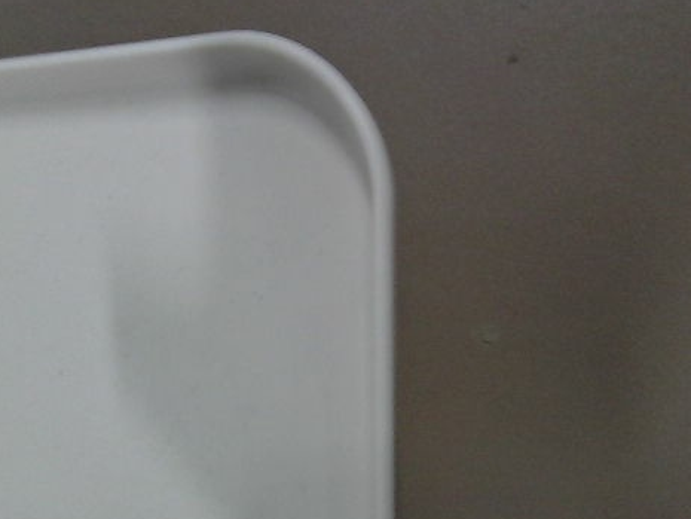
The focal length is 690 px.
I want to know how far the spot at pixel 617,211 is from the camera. 22.2 cm
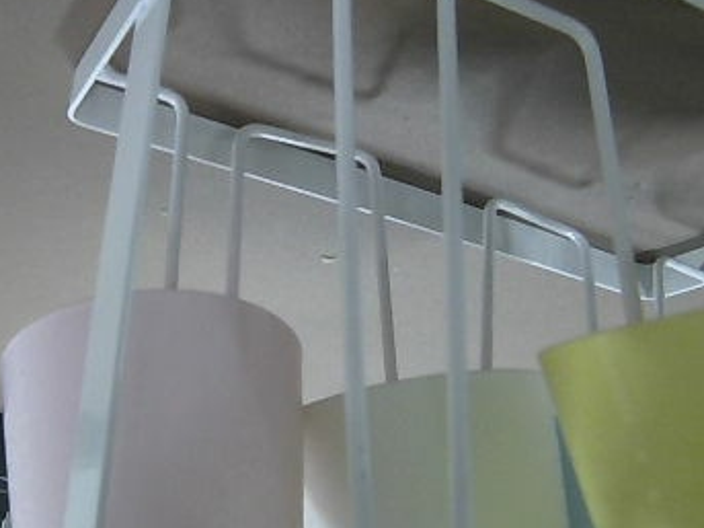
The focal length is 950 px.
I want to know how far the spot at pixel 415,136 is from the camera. 28.9 cm
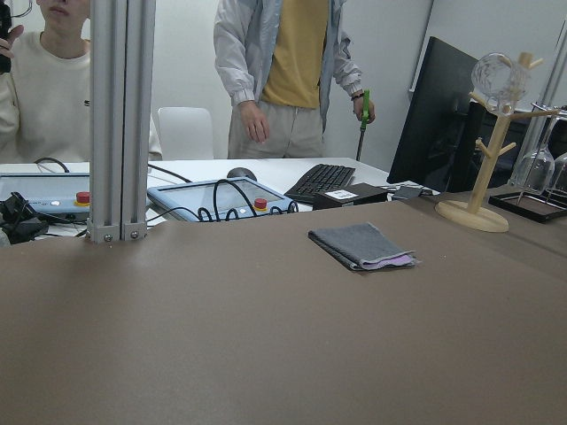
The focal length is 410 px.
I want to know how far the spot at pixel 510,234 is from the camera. 83.5 cm
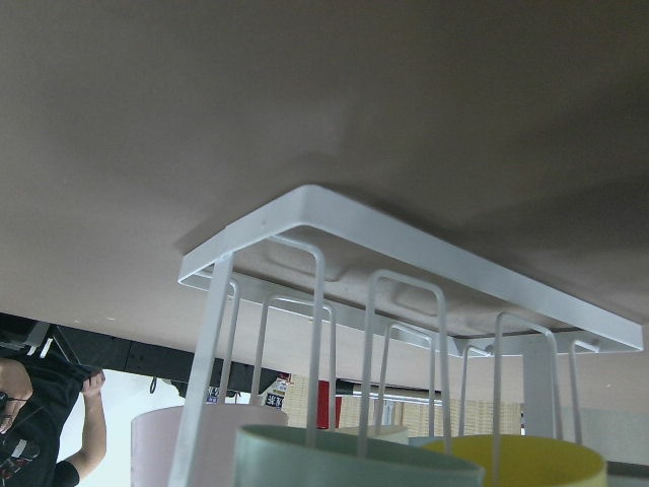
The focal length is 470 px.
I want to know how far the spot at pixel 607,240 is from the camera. 16.9 cm
